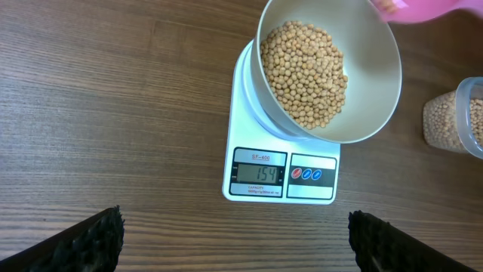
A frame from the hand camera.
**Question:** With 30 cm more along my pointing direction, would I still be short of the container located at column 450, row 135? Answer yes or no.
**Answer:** no

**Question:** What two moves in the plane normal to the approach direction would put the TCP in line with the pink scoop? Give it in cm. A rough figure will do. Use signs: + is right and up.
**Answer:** [14, 8]

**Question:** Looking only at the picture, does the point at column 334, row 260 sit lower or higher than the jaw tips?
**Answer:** lower

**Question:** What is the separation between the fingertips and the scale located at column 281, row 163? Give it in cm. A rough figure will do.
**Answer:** 21

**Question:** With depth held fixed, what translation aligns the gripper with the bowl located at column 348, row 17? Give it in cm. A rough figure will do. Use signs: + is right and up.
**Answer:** [12, 7]

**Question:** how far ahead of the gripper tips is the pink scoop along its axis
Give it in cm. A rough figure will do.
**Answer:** 14

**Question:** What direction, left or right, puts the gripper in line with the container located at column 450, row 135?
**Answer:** right

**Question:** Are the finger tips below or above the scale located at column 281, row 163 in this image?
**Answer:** below

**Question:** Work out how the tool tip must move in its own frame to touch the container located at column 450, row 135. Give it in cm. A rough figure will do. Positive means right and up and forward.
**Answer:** [30, -8, 25]

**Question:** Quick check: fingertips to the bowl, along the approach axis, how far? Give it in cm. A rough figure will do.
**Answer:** 24

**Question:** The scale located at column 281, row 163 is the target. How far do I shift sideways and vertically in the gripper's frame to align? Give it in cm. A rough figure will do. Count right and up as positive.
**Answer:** [5, -9]

